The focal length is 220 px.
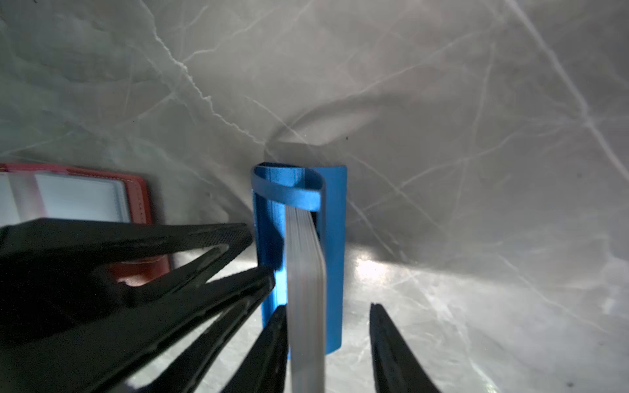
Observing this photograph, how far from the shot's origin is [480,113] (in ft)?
0.293

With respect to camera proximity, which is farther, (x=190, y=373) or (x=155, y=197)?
(x=155, y=197)

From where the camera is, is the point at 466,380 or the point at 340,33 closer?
the point at 340,33

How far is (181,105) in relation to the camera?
0.115m

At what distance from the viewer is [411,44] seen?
0.288 feet

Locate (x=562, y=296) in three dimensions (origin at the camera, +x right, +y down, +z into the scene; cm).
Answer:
(10.8, 4.7, 10.2)

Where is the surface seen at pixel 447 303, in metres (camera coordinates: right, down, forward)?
(0.061, 0.055, 0.114)

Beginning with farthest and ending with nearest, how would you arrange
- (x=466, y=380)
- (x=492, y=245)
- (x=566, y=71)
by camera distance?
(x=466, y=380)
(x=492, y=245)
(x=566, y=71)

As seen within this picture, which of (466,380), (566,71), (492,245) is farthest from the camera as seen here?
(466,380)

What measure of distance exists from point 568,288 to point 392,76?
0.120 meters

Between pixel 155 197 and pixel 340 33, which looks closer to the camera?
pixel 340 33

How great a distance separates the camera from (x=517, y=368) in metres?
0.115

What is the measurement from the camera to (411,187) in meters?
0.102

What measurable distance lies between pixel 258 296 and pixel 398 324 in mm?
78

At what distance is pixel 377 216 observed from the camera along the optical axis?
0.109m

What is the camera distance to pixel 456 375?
0.406ft

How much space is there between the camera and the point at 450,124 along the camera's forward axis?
93 mm

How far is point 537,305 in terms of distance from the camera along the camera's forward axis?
4.14 inches

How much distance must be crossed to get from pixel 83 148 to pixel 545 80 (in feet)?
0.785

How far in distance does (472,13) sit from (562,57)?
3.6cm

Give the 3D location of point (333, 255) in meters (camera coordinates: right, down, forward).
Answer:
(0.002, 0.030, 0.108)

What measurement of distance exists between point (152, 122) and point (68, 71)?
5.6 cm

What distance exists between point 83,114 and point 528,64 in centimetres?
22.4
